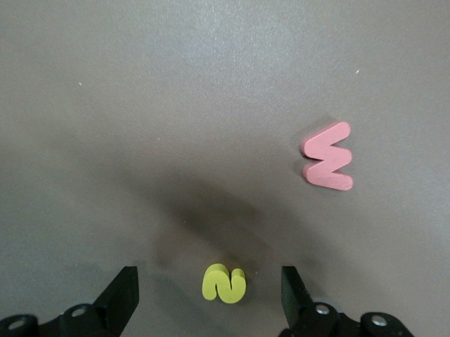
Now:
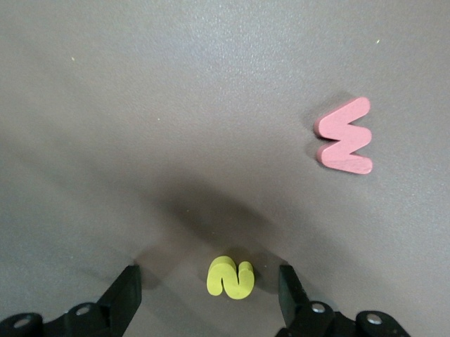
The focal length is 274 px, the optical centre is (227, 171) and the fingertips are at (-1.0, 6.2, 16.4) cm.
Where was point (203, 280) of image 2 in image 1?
[199, 285]
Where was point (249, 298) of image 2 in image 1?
[241, 302]
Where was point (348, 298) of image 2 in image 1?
[345, 301]
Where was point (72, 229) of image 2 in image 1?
[71, 228]
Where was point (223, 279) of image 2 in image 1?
[217, 285]
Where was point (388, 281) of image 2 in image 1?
[383, 284]
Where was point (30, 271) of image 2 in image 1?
[27, 271]
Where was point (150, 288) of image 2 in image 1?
[148, 291]
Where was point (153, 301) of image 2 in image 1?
[151, 303]
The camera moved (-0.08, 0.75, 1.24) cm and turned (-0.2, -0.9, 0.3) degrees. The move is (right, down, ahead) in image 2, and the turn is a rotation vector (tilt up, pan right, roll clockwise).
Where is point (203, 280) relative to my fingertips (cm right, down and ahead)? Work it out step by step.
In image 1: (199, 285)
Lens distortion: small
Without the rotation = (199, 285) rotated by (0.2, 0.9, -0.3) degrees = (204, 284)
Shift in y = 284 − 280 = 4 px, too small to triangulate
Estimated depth ≈ 15.0 cm
Right of the camera = (x − centre x) × depth ÷ focal length = (203 − 227) × 15.0 ÷ 274 = -1.3 cm
Down from the camera = (y − centre y) × depth ÷ focal length = (280 − 171) × 15.0 ÷ 274 = 6.0 cm
Offset = (right, down, depth) − fingertips = (-1.3, 6.0, 15.0) − (-1.0, 6.2, 16.4) = (-0.3, -0.2, -1.4) cm
Would closing now pinch that exact spot? yes
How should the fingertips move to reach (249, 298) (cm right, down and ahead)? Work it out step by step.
In image 1: (241, 302)
Lens distortion: small
Without the rotation = (241, 302) rotated by (0.2, 0.9, -0.3) degrees = (246, 301)
Shift in x = 246 − 249 = -3 px, too small to triangulate
Estimated depth ≈ 15.2 cm
Right of the camera = (x − centre x) × depth ÷ focal length = (249 − 227) × 15.2 ÷ 274 = 1.2 cm
Down from the camera = (y − centre y) × depth ÷ focal length = (298 − 171) × 15.2 ÷ 274 = 7.0 cm
Offset = (right, down, depth) − fingertips = (1.2, 7.0, 15.2) − (-1.0, 6.2, 16.4) = (2.2, 0.8, -1.2) cm
Would closing now pinch that exact spot? maybe
